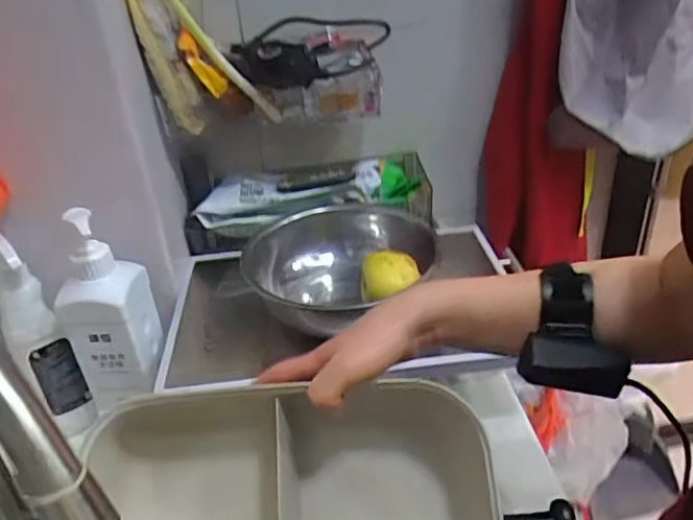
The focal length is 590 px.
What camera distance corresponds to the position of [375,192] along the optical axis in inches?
33.70

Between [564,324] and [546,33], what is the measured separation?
500 mm

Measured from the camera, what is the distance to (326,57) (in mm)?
722

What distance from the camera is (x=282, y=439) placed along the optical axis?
0.45 metres

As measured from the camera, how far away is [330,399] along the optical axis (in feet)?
1.35

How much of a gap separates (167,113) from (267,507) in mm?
464

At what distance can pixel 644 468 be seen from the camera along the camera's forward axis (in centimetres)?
146.3

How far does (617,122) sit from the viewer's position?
0.80 m

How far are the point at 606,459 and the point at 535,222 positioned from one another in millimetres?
448

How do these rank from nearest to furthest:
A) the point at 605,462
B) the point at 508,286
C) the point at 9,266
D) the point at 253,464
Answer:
the point at 508,286 → the point at 253,464 → the point at 9,266 → the point at 605,462

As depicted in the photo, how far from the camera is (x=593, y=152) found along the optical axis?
85.7 cm

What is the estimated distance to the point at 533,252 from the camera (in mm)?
930

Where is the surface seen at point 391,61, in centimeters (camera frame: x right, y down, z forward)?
(6.2, -27.2, 80.8)

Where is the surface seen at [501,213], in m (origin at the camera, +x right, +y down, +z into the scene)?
(0.238, -0.071, 0.905)

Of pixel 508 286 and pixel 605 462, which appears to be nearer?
pixel 508 286

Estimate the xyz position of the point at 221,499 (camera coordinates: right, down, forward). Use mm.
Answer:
(-109, 209, 515)

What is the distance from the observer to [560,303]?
0.42 meters

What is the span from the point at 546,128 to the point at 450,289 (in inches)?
19.70

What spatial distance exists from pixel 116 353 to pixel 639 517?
52.10 inches

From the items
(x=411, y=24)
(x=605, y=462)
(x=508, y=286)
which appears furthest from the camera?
(x=605, y=462)

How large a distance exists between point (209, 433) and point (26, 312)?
0.28 metres

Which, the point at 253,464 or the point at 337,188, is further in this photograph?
the point at 337,188

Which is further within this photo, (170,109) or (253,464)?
(170,109)
